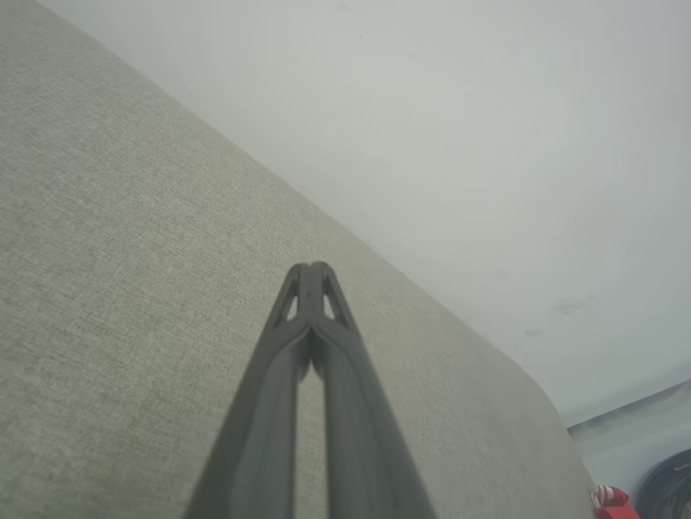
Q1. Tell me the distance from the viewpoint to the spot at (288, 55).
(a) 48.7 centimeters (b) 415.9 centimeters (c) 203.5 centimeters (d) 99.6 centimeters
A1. (a)

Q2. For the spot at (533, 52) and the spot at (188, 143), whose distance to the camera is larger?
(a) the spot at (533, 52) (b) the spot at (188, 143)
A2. (a)

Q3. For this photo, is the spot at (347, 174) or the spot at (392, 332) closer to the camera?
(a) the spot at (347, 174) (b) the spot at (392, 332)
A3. (b)

